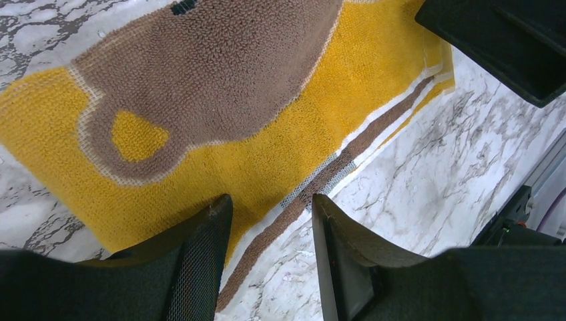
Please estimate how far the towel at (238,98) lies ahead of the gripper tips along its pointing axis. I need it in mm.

About 26 mm

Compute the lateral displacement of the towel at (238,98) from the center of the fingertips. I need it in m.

Left by 0.014 m

